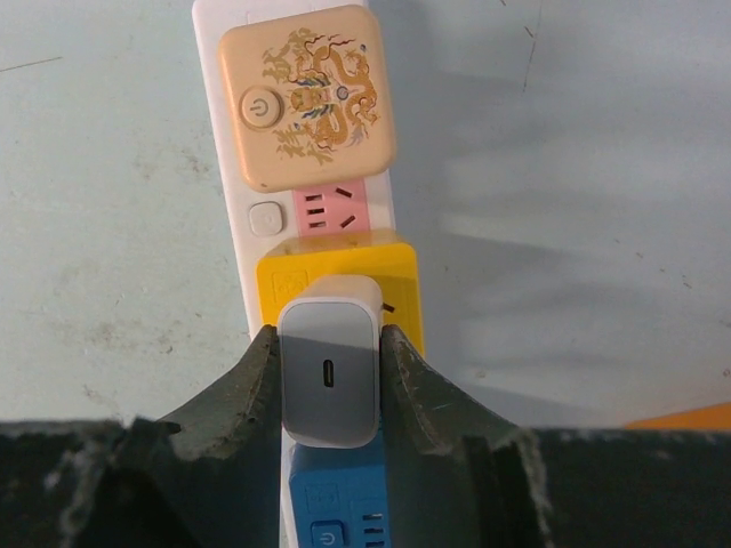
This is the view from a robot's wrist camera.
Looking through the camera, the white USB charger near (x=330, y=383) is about 12.7cm away.
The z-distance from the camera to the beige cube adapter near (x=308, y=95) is 15.3cm.
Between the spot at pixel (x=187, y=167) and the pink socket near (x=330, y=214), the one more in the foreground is the pink socket near (x=330, y=214).
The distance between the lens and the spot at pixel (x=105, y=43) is 23.4cm.
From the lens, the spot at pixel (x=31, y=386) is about 27.3cm away.
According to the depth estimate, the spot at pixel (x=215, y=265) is 25.6cm from the camera.
